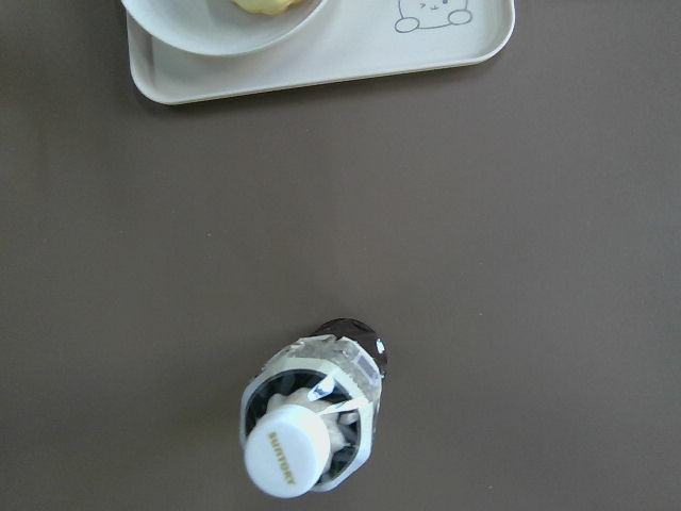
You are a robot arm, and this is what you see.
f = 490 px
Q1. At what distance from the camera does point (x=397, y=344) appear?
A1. 38.6cm.

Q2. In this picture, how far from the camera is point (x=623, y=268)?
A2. 36.7cm.

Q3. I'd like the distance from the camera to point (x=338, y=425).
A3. 21.2cm.

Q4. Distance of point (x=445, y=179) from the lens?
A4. 38.4cm.

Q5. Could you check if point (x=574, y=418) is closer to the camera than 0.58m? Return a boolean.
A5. True

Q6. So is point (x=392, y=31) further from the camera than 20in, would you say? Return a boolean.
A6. False

